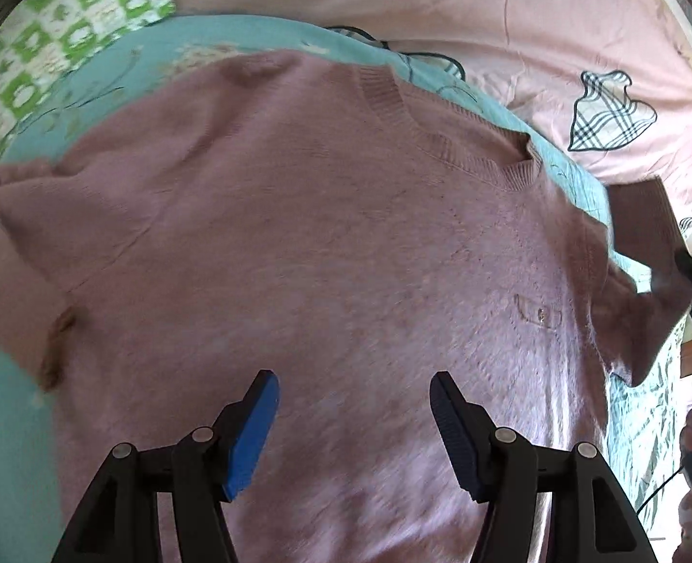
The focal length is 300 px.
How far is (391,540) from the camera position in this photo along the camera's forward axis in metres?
0.118

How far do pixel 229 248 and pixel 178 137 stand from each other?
0.257 ft

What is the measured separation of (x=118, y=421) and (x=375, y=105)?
0.852 ft

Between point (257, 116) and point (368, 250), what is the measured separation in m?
0.109

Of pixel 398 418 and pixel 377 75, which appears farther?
pixel 377 75

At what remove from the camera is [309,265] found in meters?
0.152

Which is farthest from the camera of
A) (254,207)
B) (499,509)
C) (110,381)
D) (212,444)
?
(254,207)

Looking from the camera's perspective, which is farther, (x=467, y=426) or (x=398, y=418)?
(x=398, y=418)

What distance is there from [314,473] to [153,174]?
0.169m

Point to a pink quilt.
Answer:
(504,36)

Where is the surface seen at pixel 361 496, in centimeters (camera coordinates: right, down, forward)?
(0.7, 10.8, 12.2)

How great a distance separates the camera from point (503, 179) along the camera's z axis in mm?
235

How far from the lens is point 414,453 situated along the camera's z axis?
0.443ft

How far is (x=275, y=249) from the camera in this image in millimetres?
147

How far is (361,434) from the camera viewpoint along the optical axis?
5.15 inches

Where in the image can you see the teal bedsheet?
(131,56)

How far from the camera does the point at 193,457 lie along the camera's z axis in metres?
0.060

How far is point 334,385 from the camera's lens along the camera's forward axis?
13.5 cm

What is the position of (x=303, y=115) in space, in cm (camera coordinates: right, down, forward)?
(-2.8, -11.0, 17.5)

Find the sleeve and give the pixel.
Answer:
(647,223)
